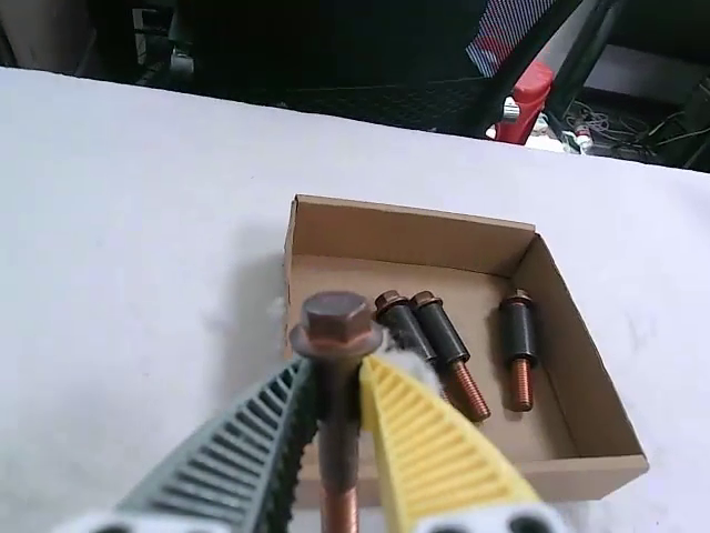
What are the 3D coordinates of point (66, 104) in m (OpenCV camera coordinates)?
(-0.209, -0.117, 0.362)

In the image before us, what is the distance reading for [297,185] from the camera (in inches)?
14.20

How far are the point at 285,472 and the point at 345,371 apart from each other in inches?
1.18

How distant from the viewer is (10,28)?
3.035ft

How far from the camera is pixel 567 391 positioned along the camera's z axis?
272 millimetres

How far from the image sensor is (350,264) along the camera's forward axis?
311 mm

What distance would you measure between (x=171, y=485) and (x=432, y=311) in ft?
0.682

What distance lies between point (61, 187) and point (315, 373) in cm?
26.2

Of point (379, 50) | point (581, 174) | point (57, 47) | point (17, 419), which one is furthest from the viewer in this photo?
point (57, 47)

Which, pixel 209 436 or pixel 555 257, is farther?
pixel 555 257

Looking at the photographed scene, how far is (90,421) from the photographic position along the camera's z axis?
0.213m

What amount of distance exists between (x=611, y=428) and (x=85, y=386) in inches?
9.60

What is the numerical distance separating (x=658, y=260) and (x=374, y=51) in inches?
15.62

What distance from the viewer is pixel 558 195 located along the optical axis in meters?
0.426

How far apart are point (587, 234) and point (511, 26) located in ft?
1.051

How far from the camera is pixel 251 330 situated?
0.863 ft

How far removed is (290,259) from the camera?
26.0cm

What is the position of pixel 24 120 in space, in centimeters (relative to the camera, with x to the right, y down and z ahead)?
(-22.4, -9.9, 33.9)

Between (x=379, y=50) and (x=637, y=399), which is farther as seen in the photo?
(x=379, y=50)

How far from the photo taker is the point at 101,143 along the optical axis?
34.1 cm

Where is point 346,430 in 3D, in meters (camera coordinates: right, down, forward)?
(-0.002, 0.039, 0.120)

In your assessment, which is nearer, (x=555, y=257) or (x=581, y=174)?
(x=555, y=257)

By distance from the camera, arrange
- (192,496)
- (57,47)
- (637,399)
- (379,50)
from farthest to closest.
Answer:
(57,47) → (379,50) → (637,399) → (192,496)
